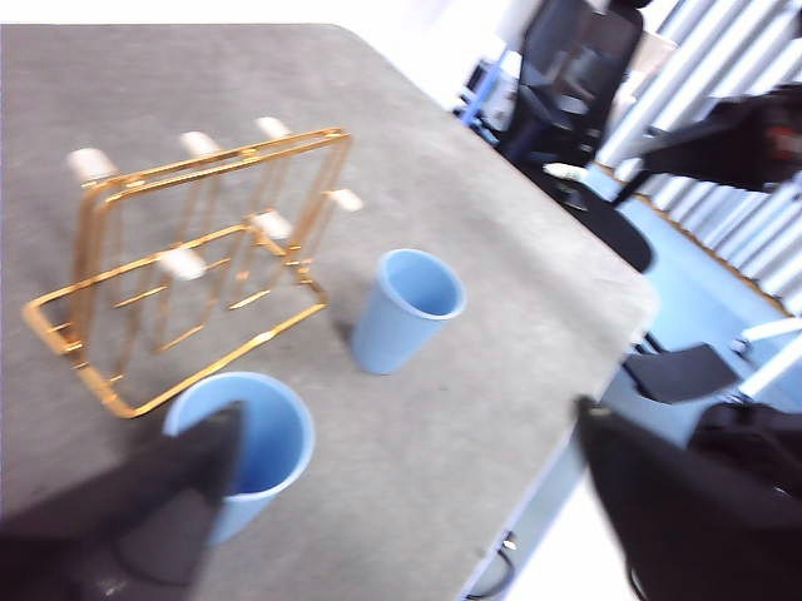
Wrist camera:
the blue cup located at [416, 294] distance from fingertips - 42 cm
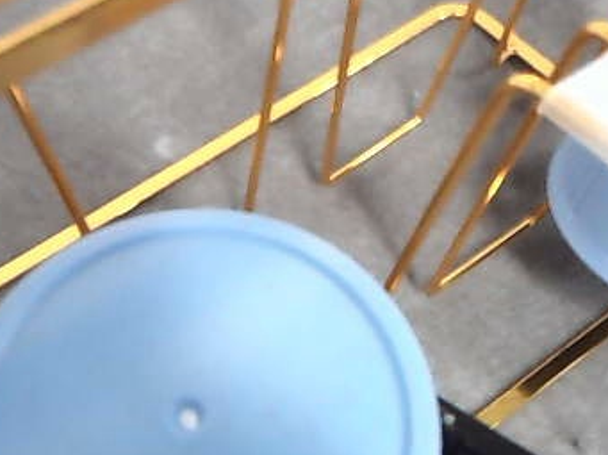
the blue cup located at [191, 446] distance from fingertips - 5 cm
